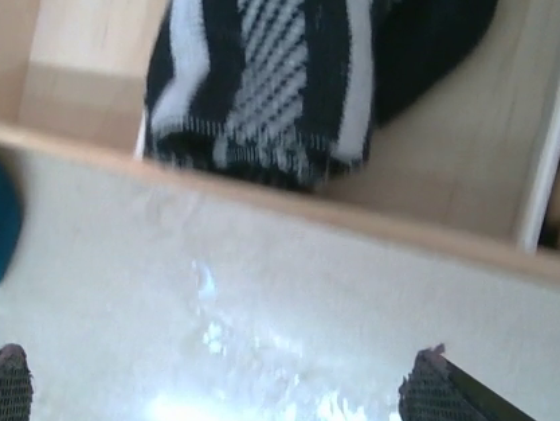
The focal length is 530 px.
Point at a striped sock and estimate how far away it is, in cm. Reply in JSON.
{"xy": [285, 14], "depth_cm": 13.5}
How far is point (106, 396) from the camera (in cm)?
22.7
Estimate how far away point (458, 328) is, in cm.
16.6
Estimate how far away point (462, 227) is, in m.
0.165
